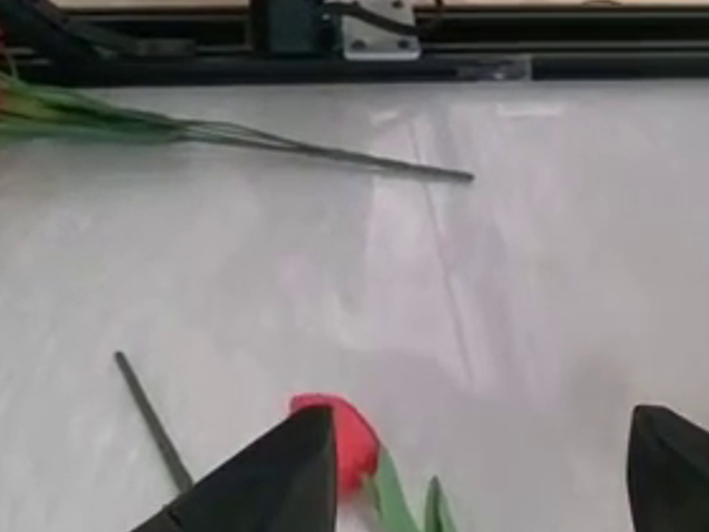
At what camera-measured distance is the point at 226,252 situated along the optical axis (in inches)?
17.80

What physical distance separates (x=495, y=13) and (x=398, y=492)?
38.7 cm

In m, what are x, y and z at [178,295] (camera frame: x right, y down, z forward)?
(-0.090, 0.016, 0.429)

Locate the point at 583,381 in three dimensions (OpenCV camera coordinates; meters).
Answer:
(0.113, 0.057, 0.395)

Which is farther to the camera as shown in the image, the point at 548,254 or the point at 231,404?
the point at 548,254

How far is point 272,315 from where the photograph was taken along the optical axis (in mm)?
421

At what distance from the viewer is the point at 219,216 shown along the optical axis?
47.2cm

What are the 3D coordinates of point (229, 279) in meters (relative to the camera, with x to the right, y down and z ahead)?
(-0.065, 0.008, 0.439)

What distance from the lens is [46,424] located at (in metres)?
0.374

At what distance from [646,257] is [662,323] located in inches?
1.90

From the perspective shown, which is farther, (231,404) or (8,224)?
(8,224)

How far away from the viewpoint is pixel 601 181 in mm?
501

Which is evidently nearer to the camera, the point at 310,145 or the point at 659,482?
the point at 659,482

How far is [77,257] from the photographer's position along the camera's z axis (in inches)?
17.60

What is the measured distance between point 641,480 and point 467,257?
359 millimetres

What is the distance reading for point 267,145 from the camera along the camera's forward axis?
0.510m

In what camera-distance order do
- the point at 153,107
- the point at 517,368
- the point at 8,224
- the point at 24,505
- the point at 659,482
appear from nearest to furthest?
1. the point at 659,482
2. the point at 24,505
3. the point at 517,368
4. the point at 8,224
5. the point at 153,107

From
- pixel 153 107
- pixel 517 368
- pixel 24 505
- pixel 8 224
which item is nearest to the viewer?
pixel 24 505

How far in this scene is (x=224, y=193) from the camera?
48.6 centimetres

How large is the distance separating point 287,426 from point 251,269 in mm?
351

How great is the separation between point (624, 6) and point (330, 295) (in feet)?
1.126

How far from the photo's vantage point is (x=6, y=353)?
0.401 metres

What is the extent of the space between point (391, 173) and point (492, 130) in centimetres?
8.2
